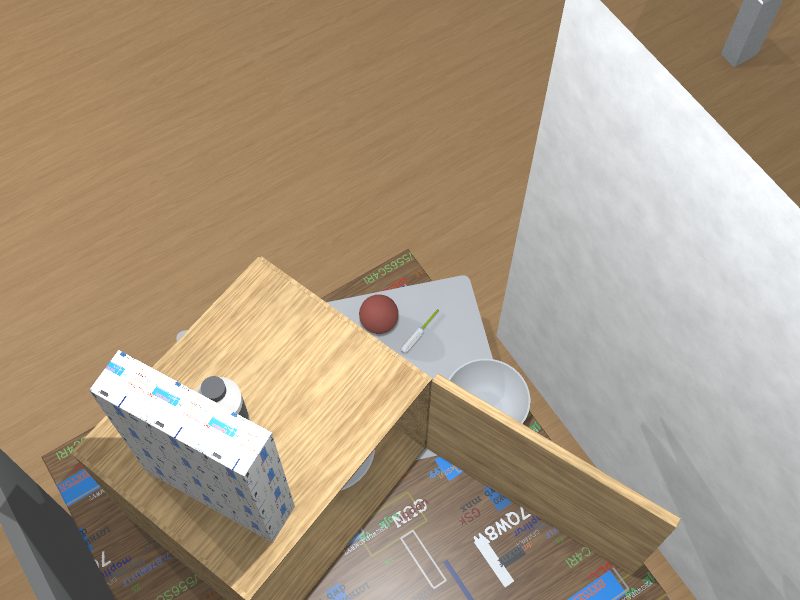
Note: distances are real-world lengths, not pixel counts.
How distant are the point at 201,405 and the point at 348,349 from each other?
0.372 metres

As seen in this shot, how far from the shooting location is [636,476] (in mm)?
2233

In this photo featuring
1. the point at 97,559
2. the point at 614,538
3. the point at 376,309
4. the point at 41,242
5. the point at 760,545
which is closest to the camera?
the point at 614,538

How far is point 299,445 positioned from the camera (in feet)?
4.565

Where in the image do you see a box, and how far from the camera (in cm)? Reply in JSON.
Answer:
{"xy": [196, 445], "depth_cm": 109.2}

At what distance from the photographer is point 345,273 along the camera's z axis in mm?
2649

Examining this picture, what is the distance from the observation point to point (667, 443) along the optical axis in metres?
2.006

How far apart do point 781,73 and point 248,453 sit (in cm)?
235.9

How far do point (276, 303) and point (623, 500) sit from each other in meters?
0.546

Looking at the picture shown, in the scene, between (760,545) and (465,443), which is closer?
(465,443)

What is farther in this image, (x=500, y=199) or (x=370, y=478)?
(x=500, y=199)

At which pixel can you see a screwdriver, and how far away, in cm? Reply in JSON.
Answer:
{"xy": [415, 336], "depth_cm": 176.7}

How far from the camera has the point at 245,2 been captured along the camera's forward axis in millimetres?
3048

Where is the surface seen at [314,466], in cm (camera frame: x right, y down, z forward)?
(-11.2, 21.9, 137.8)

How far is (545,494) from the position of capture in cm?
153.5

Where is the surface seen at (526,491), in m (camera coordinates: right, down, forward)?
(0.190, 0.288, 1.573)

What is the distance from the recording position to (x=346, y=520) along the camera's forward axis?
1.633 meters

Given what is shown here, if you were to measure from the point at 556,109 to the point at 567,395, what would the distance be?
0.831 meters

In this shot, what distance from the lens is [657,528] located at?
4.543 ft
